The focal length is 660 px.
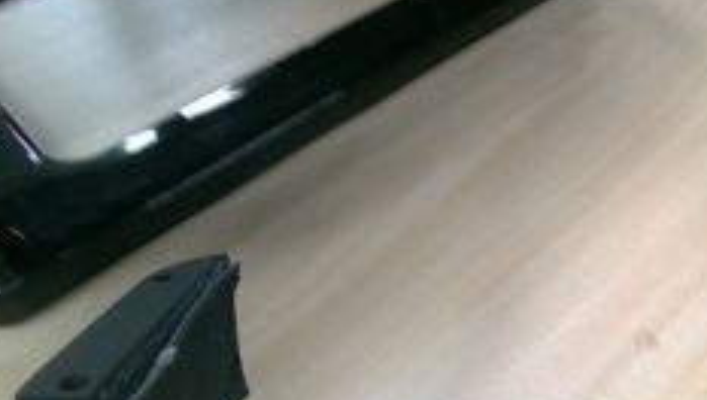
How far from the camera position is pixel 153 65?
0.799 feet

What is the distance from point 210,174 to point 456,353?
0.087m

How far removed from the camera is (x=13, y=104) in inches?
9.20

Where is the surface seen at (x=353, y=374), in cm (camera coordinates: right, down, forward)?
(0.0, 4.4, 16.6)

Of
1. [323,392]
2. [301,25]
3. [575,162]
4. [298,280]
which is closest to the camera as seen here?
[323,392]

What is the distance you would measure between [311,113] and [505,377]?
0.101 m

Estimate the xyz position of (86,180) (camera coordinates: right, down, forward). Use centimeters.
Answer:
(-7.4, -0.5, 19.3)

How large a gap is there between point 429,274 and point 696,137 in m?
0.107

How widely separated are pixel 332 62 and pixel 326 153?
32 millimetres

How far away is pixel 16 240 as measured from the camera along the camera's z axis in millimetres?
178

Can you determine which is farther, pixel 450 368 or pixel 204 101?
pixel 204 101

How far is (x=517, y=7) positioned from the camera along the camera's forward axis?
0.823 feet

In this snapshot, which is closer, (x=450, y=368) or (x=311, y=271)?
(x=450, y=368)

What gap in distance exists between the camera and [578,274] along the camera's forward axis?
180mm

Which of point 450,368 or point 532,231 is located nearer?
point 450,368

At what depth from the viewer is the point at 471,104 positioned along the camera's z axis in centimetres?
22.6

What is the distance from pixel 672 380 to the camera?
0.520 feet

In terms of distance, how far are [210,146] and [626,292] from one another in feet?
0.418

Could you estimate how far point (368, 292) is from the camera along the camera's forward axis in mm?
181

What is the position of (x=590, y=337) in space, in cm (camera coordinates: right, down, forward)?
(6.3, 3.7, 16.8)

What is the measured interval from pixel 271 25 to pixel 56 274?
124 millimetres

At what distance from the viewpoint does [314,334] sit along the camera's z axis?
17.3 centimetres

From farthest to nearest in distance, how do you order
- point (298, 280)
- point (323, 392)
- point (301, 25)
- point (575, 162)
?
point (301, 25), point (575, 162), point (298, 280), point (323, 392)
